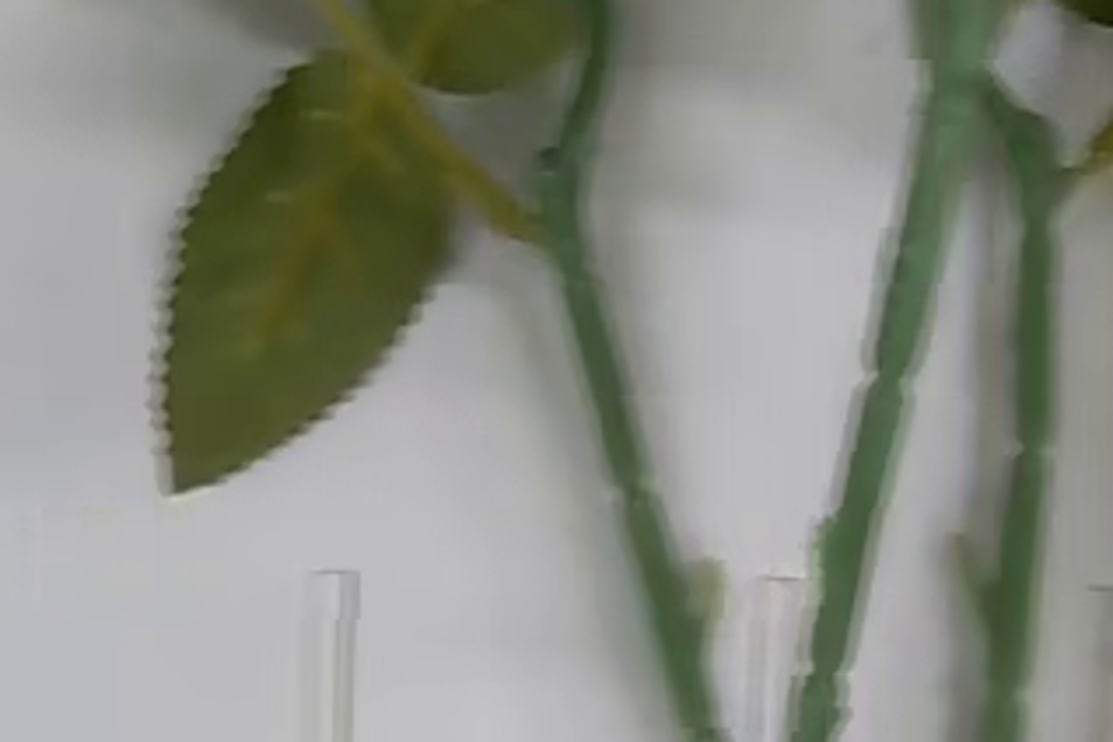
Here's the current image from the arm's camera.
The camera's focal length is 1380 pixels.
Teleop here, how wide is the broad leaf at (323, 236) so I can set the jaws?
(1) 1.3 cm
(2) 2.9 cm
(2)
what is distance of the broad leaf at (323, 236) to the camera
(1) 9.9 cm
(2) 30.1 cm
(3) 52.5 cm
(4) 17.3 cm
(4)
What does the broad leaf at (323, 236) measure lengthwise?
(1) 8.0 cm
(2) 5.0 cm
(2)
